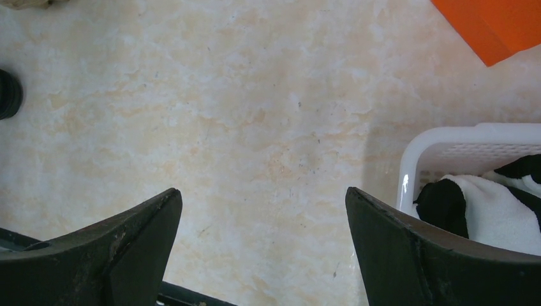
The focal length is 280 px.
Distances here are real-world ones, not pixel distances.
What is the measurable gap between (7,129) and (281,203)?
498 mm

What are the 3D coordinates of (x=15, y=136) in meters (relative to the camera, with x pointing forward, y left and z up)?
(0.477, 0.446, 0.033)

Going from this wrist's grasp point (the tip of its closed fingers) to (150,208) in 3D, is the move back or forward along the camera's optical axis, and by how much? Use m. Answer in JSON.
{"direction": "back", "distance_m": 0.039}

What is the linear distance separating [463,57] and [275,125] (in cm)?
25.0

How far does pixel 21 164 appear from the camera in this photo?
476 mm

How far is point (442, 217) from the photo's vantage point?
0.251 m

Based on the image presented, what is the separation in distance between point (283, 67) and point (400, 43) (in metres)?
0.153

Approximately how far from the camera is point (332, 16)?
14.42 inches

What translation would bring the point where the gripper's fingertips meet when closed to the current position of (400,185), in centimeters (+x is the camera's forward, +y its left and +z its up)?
(10.7, -12.5, -0.8)

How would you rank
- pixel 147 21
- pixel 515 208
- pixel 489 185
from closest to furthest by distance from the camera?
pixel 515 208, pixel 489 185, pixel 147 21

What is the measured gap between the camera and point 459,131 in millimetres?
242

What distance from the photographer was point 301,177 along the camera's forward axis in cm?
37.9

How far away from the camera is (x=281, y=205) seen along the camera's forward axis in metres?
0.386

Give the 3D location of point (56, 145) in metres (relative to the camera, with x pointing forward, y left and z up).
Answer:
(0.460, 0.362, 0.016)

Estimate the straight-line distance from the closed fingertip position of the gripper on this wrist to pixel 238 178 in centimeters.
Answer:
25.2

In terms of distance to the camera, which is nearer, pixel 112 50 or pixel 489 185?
pixel 489 185

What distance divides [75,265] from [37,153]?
0.535 meters

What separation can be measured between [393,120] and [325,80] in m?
0.103

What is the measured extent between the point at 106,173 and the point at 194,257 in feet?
0.646

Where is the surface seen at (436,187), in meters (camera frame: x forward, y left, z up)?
(0.266, -0.161, -0.032)

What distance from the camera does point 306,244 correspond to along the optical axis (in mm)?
380

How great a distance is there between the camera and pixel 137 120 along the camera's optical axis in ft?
1.405

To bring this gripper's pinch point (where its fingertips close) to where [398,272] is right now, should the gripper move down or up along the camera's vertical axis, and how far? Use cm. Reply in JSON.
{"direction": "down", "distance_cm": 1.9}

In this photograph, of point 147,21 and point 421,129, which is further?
point 147,21

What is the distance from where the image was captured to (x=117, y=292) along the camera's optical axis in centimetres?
8.4

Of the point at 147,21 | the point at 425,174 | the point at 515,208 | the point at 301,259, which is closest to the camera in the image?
the point at 515,208
